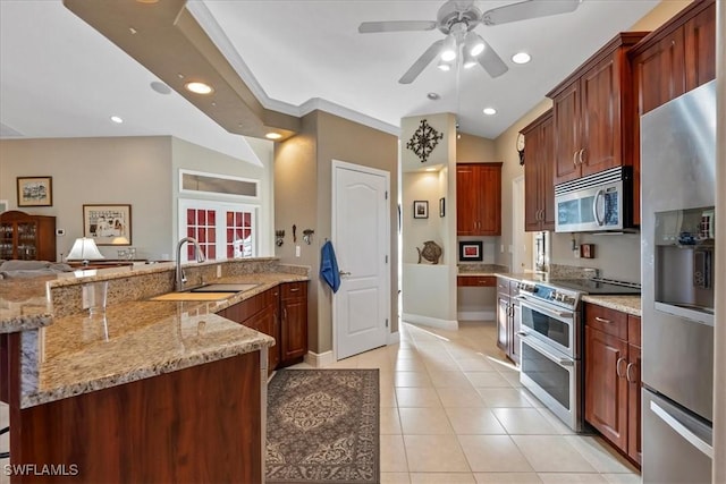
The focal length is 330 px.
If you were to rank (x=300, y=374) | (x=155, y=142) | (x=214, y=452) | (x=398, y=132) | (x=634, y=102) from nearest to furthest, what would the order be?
(x=214, y=452), (x=634, y=102), (x=300, y=374), (x=398, y=132), (x=155, y=142)

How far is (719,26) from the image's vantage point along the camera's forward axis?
0.71 metres

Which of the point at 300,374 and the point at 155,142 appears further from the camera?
the point at 155,142

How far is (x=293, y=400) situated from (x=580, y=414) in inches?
80.8

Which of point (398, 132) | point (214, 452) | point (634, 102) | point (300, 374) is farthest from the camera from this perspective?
point (398, 132)

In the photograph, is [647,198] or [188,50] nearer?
[647,198]

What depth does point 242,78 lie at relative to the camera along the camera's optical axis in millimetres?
2873

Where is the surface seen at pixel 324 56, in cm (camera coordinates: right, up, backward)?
(-39, 188, -333)

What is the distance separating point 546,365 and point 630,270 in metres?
1.01

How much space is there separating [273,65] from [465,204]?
11.1ft

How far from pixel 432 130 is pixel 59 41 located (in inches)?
191

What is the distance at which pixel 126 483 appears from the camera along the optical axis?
0.92 meters

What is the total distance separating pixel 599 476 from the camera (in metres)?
1.80

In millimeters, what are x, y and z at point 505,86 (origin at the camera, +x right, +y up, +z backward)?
(1657, 1809, -3824)

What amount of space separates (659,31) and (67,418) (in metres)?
3.14

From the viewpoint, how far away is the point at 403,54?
10.7 feet

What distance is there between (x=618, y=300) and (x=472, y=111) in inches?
134

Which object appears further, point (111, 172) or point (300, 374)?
point (111, 172)

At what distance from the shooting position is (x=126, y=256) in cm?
611

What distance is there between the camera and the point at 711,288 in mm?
1293

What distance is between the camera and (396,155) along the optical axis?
419 cm

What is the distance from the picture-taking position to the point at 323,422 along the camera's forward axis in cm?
232

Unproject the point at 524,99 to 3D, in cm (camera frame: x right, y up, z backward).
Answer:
(202, 178, -410)
